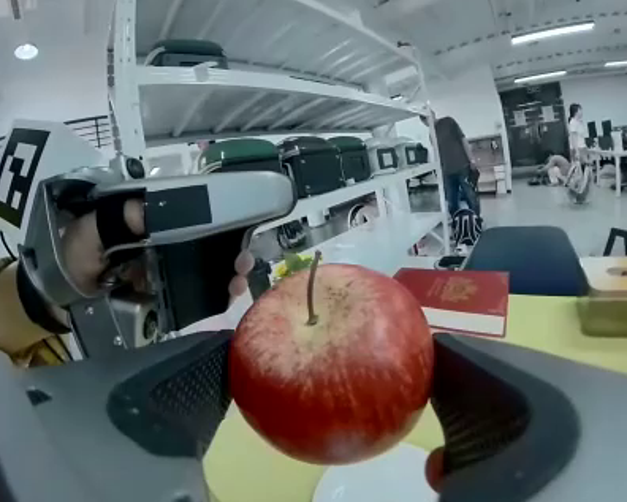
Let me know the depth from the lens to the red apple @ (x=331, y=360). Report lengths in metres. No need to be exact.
0.07 metres

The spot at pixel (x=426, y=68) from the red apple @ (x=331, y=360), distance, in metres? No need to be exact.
4.87 metres

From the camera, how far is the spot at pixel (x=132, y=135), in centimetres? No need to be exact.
42 centimetres

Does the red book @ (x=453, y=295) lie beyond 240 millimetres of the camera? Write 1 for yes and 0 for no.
1

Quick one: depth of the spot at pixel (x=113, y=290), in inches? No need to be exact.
5 inches

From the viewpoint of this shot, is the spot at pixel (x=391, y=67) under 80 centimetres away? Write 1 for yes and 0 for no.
0

